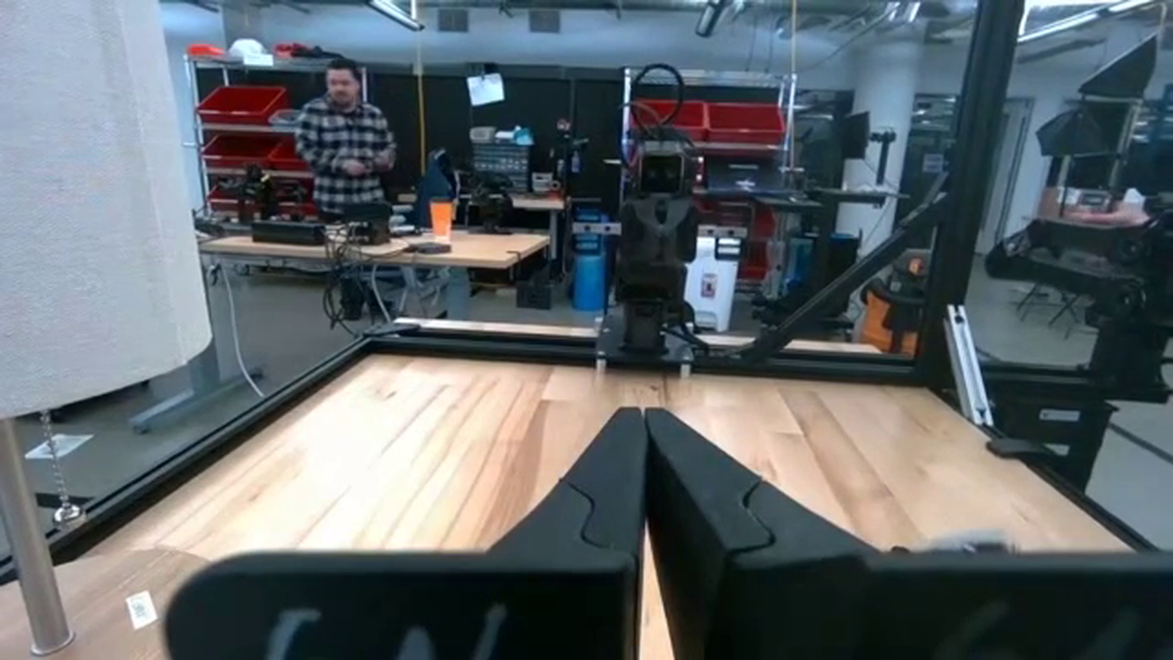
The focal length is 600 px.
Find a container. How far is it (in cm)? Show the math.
Position in the image: (239, 103)
Opposite edges: (198, 105), (286, 105)
Size in the image = 286 - 198 = 88 px
Real size ≈ 62.3 cm
Distance = focal length * real size / size in the image = 600 * 62.3 / 88 = 424.8 cm
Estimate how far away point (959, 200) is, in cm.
66.8
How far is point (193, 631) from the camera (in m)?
0.035
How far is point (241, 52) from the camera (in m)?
4.261
